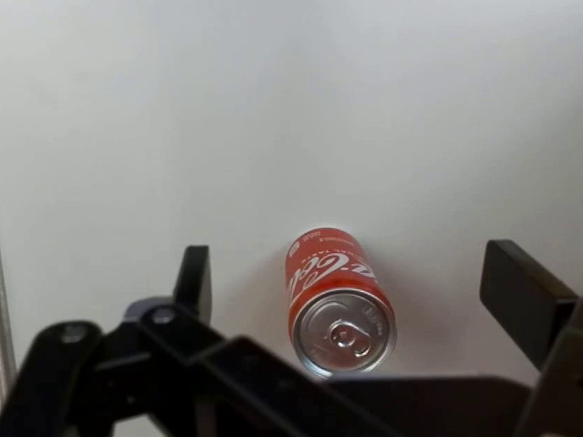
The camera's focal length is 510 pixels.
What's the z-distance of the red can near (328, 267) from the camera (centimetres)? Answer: 28.9 centimetres
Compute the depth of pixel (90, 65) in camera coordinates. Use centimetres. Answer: 32.0 centimetres
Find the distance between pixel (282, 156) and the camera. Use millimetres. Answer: 346 millimetres
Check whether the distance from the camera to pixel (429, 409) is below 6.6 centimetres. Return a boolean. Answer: false
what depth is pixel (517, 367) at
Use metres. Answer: 0.403 metres
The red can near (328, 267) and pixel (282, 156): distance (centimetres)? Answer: 9.4 centimetres
